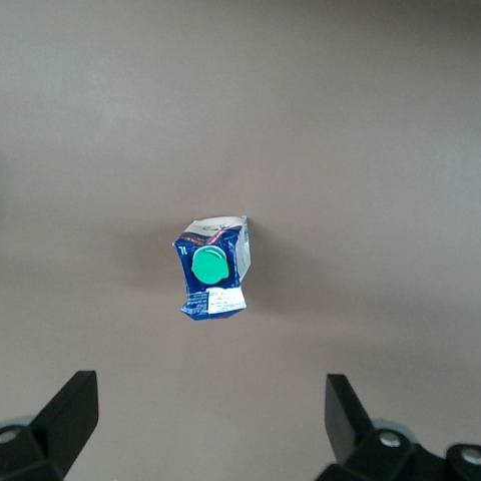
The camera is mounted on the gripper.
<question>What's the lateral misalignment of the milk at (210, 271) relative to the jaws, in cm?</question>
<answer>Left: 1.4 centimetres</answer>
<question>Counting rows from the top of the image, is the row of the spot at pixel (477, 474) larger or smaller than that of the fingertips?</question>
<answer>Larger</answer>
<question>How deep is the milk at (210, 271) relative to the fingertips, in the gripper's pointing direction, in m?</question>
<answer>About 0.187 metres</answer>
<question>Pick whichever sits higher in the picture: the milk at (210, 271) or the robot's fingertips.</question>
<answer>The milk at (210, 271)</answer>
